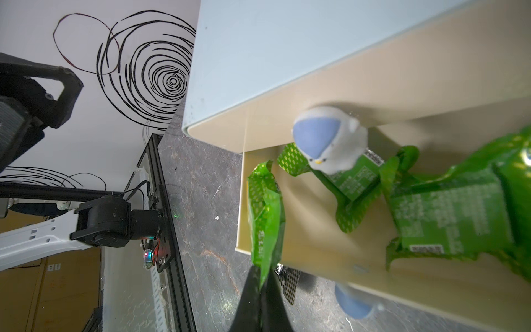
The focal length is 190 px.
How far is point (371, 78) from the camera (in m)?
0.059
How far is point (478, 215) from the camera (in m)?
0.085
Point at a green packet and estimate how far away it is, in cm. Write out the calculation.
Location: (264, 196)
Edge pixels: (262, 162), (270, 268)
Size in pixels = √((270 - 262)² + (268 - 162)²) = 106 px
Physical size ≈ 6.2 cm
Distance = focal length × physical size / size in pixels = 190 × 6.2 / 106 = 11.1 cm
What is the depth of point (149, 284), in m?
0.443
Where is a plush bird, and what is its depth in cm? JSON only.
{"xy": [329, 134], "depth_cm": 7.0}
